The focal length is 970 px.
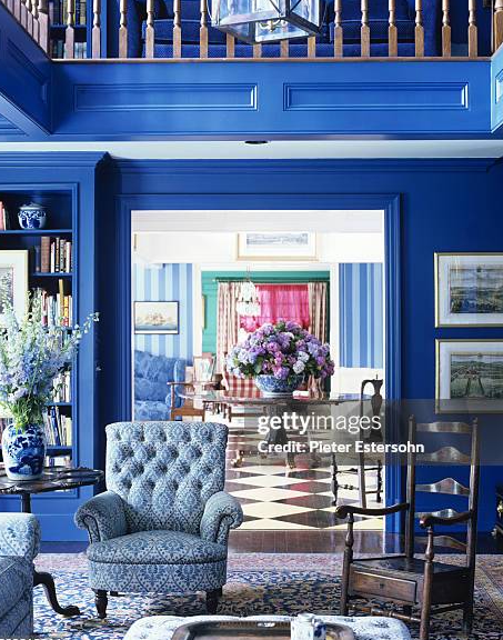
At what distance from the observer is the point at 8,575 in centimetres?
395

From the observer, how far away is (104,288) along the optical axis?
7.33 meters

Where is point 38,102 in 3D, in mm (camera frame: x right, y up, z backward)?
(-1271, 1294, -5758)

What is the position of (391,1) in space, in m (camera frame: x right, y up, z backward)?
(0.86, 1.95, -5.92)

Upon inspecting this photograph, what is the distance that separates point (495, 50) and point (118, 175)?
2.94 metres

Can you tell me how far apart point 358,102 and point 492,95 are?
831mm

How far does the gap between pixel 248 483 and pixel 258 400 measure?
39.3 inches

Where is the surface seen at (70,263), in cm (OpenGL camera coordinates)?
(-134, 42, -717)

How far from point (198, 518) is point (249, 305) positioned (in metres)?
10.9

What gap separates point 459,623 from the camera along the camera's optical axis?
15.9ft

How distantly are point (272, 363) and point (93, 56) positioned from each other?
3832mm

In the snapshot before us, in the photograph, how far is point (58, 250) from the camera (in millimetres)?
7182

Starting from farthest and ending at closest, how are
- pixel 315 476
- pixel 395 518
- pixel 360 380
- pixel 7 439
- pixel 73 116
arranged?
1. pixel 360 380
2. pixel 315 476
3. pixel 395 518
4. pixel 73 116
5. pixel 7 439

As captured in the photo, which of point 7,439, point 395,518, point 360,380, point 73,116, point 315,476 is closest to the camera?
point 7,439

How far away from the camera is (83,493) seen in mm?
7027

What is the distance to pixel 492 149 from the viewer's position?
685 centimetres

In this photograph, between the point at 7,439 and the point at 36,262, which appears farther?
the point at 36,262

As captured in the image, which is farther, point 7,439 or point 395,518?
point 395,518

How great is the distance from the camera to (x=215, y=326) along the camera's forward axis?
58.2 ft

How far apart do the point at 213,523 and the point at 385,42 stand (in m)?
3.72

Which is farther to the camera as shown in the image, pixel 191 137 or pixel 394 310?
pixel 394 310

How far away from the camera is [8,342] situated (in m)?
5.10

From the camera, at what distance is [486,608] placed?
512 centimetres
